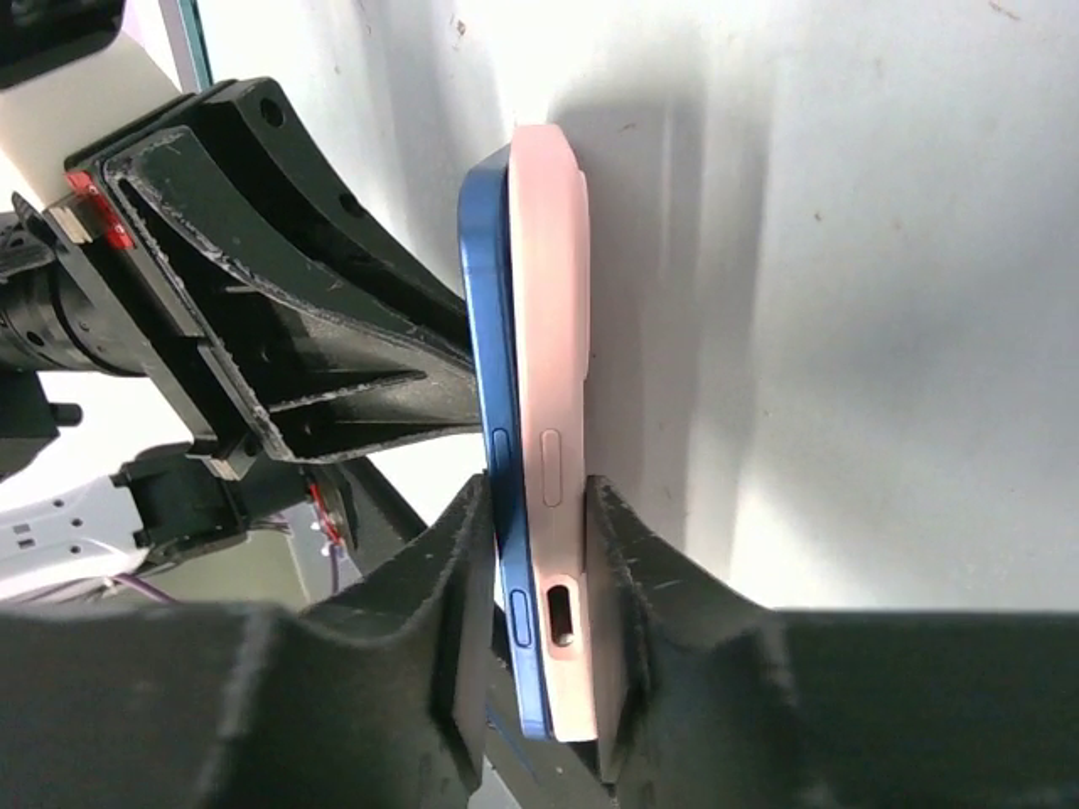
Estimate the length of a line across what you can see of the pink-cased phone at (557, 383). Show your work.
True span ≈ 13.4 cm
Opposite edges: (544, 125), (575, 741)
Apparent span = √((575 - 544)² + (741 - 125)²) = 617 px
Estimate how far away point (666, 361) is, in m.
0.164
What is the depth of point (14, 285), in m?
0.202
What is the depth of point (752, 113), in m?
0.121
